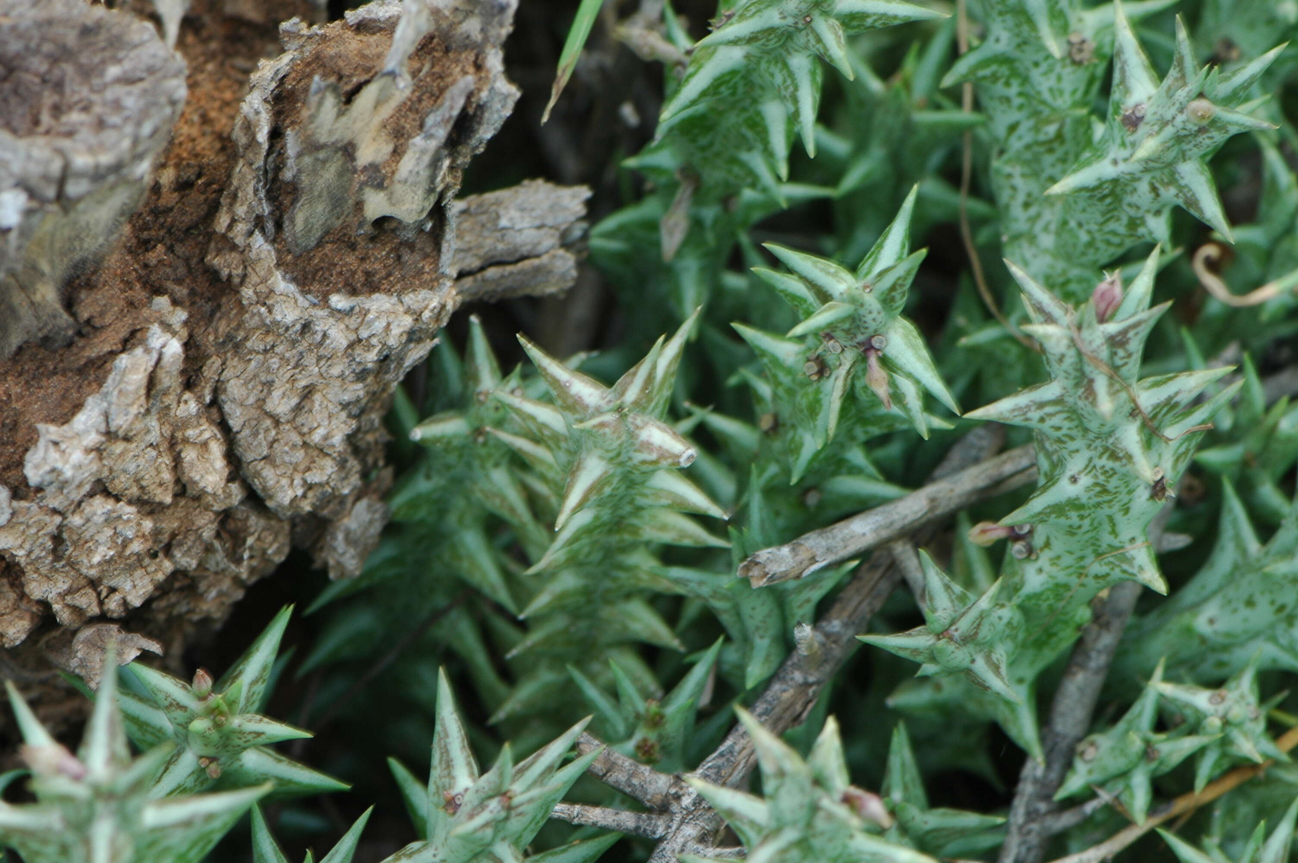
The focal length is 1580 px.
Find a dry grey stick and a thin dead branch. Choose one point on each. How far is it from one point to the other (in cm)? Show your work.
Dry grey stick: at (889, 519), depth ≈ 38.6 cm
Thin dead branch: at (805, 672), depth ≈ 37.8 cm
Offset across the image ≈ 4.2 cm
Depth offset = 38.6 - 37.8 = 0.8 cm
Total distance = sqrt(offset across the image^2 + depth offset^2) = sqrt(4.2^2 + 0.8^2) = 4.3 cm
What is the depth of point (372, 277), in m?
0.360
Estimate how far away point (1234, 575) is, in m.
0.394
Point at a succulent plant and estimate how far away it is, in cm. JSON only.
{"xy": [1078, 475], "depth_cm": 34.4}
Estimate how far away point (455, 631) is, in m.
0.424
